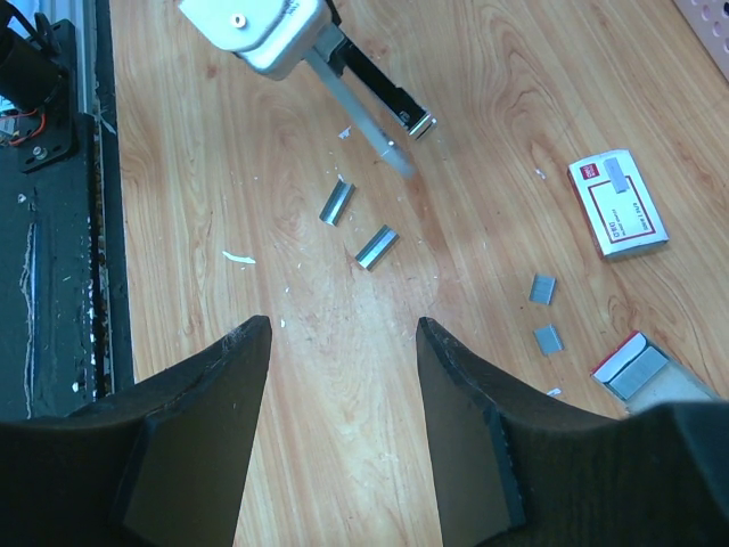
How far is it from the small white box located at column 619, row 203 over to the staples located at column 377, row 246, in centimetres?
16.3 cm
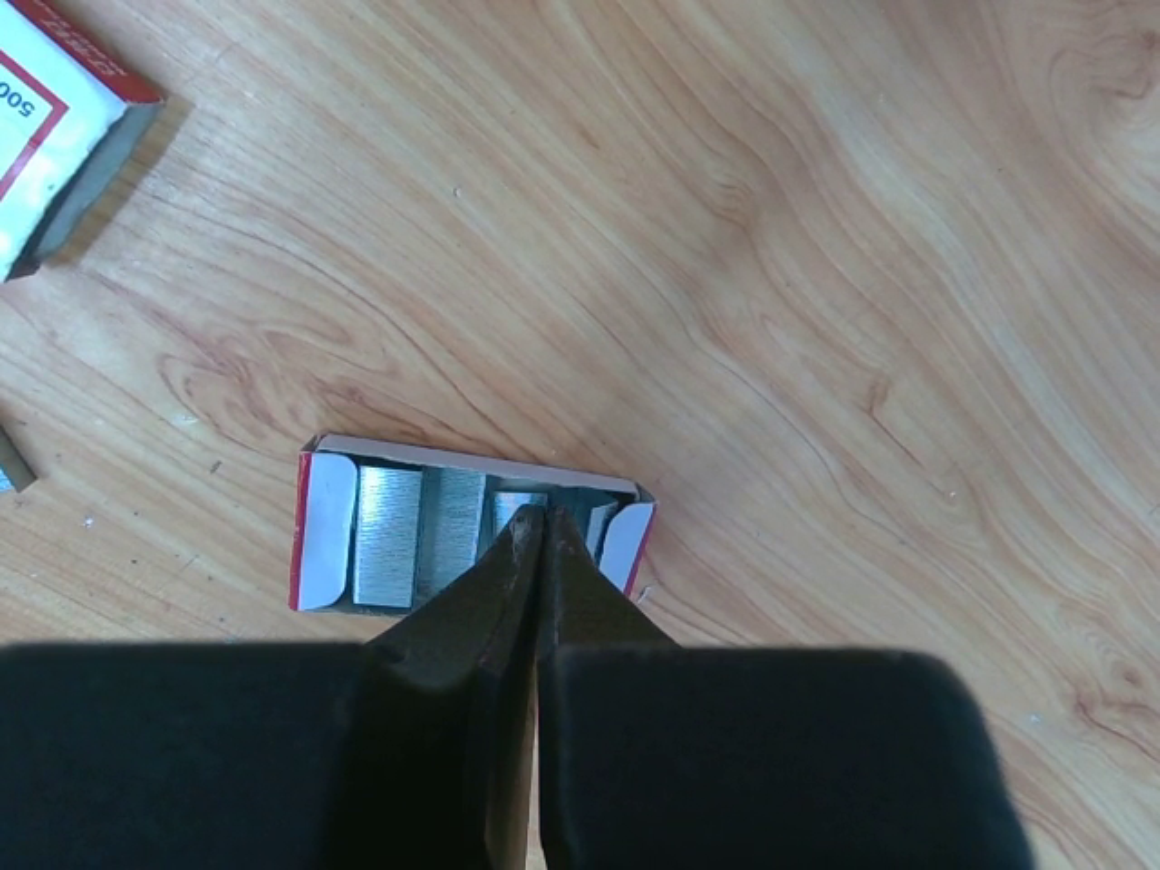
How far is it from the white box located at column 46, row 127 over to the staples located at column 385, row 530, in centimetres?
8.8 cm
